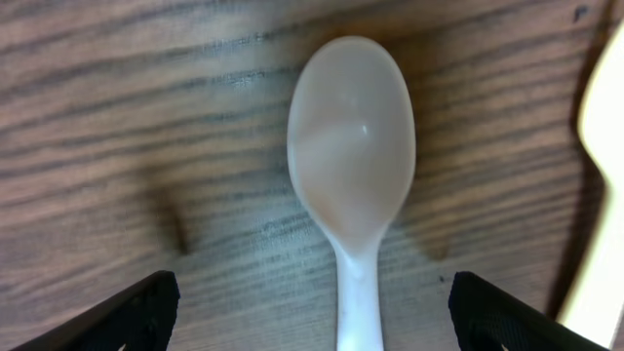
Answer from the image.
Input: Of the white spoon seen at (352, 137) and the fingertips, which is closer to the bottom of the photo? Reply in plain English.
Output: The fingertips are closer to the bottom edge than the white spoon seen at (352, 137).
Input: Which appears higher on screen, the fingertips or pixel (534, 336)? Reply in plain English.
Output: The fingertips are higher in the photo.
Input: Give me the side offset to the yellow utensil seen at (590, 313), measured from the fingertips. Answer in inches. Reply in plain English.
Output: To line the gripper up with the yellow utensil seen at (590, 313), it needs to move 3.7 in right.
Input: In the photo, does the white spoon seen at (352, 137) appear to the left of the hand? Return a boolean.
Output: False
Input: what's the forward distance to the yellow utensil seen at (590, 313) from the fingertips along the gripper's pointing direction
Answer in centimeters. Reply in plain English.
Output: Looking down the gripper's axis, the fingertips are behind the yellow utensil seen at (590, 313) by 0.6 cm.
